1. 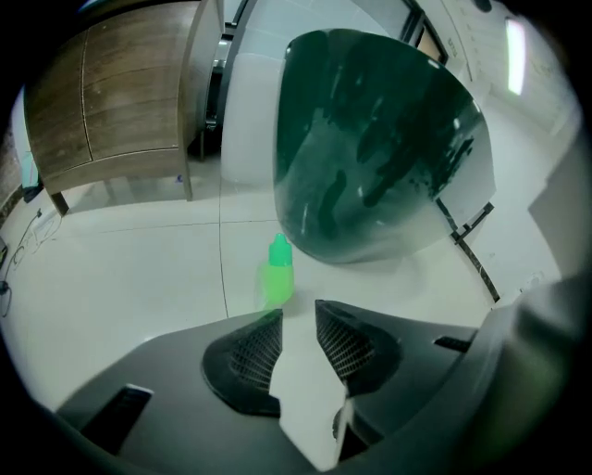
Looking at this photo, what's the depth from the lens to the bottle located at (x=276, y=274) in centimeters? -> about 17.1 cm
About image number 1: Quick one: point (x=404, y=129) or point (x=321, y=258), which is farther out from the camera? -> point (x=321, y=258)
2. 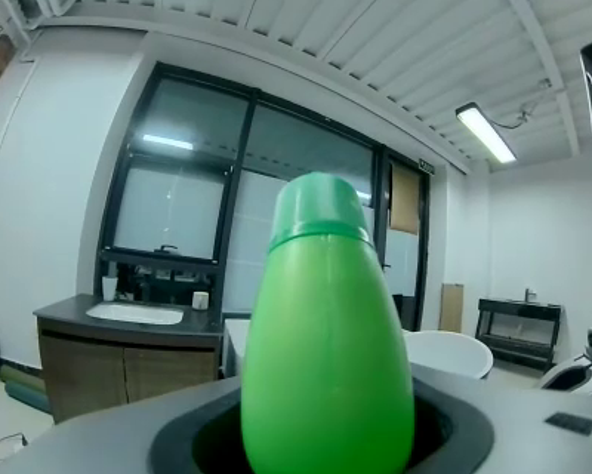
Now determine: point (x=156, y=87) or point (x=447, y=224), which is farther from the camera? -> point (x=447, y=224)
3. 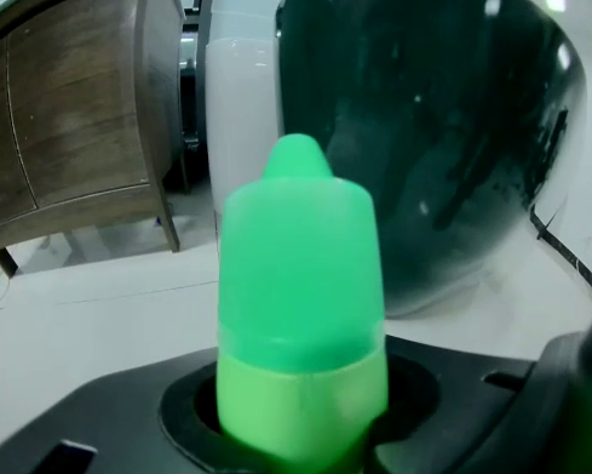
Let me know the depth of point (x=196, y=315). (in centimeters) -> about 32.9 cm
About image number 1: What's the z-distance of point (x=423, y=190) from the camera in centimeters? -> about 18.9 cm
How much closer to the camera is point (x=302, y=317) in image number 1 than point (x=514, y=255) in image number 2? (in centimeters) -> 181.7 cm
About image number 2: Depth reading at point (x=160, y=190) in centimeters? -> about 159.9 cm
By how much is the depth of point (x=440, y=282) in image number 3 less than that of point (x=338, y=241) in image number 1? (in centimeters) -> 11.0 cm
